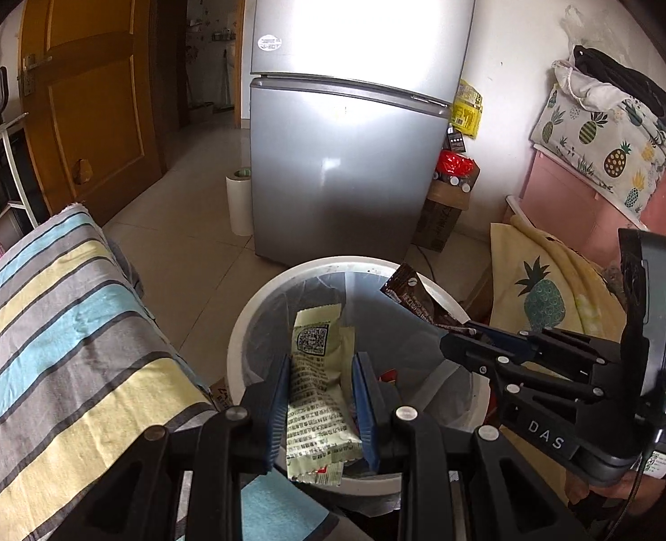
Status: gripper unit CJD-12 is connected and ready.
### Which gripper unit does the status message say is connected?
CJD-12

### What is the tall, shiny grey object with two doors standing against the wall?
A refrigerator

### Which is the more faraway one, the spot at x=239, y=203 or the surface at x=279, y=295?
the spot at x=239, y=203

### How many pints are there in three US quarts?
There are six US pints in three US quarts, since each quart holds two pints.

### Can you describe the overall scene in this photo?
A black two-fingered gripper is over a round white bin with a liner, with snack wrappers in view. Striped bedding is on the left, and a silver fridge and an open wooden door are in the background. On the right are pineapple-patterned fabrics and a pink storage container.

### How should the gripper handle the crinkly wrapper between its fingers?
Hold it with a light but steady pinch so it doesn't slip, and let go once it is over the bin.

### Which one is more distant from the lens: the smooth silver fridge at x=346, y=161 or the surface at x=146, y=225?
the surface at x=146, y=225

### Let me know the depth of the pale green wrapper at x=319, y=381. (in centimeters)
11.1 centimetres

